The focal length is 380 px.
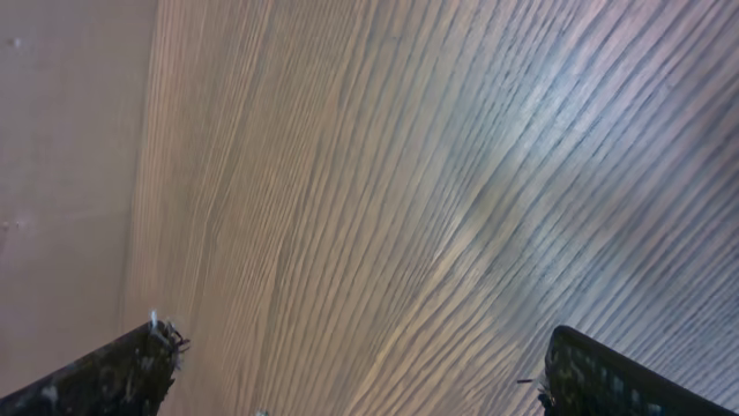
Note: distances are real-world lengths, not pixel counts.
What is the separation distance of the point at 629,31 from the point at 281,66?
0.736 ft

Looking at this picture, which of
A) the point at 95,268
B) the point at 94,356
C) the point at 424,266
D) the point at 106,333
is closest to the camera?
the point at 94,356

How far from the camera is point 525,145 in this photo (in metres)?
0.198

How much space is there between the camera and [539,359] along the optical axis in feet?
0.694

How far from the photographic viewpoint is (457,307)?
23.6 centimetres

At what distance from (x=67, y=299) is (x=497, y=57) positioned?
0.581 metres

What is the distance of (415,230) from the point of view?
0.245m

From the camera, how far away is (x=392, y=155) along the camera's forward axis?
24.7 centimetres

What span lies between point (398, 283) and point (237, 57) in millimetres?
231

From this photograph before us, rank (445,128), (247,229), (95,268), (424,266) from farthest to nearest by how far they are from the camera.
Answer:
(95,268) → (247,229) → (424,266) → (445,128)

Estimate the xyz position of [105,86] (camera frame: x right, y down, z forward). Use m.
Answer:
(-0.272, -0.125, 0.387)

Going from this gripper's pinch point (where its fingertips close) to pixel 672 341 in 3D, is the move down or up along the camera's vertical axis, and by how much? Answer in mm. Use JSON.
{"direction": "down", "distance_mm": 29}

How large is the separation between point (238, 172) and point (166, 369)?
0.893 feet

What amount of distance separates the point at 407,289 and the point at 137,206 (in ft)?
1.255

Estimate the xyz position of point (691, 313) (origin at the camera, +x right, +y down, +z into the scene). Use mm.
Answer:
(148, 49, 169)

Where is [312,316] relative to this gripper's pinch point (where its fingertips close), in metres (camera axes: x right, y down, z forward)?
(-0.045, 0.057, 0.219)

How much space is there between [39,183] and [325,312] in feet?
1.118

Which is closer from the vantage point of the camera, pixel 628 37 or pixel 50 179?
pixel 628 37

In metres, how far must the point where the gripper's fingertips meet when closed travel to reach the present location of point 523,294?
0.147

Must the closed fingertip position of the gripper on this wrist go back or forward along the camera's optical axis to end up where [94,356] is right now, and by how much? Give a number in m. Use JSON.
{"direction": "back", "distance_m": 0.023}

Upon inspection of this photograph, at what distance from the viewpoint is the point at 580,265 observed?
192 mm

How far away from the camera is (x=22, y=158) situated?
1.208ft

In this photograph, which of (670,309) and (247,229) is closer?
(670,309)

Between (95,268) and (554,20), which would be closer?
(554,20)

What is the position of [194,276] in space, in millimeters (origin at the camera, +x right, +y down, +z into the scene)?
(-190, 79, 414)

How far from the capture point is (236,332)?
383 mm

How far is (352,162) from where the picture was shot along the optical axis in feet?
0.871
